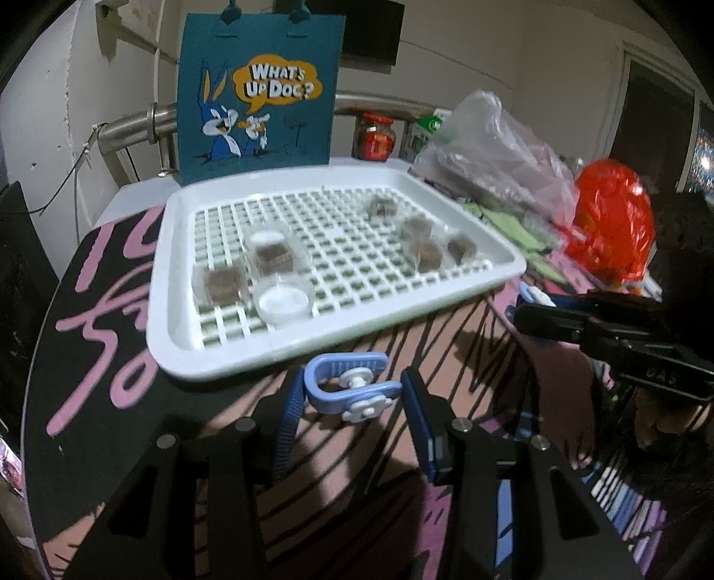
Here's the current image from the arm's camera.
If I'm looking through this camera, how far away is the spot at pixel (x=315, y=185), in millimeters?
338
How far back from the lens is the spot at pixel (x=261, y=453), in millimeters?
67
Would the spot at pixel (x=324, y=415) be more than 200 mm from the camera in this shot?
no
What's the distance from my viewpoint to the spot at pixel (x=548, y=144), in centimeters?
170.1
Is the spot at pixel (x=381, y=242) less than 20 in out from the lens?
yes
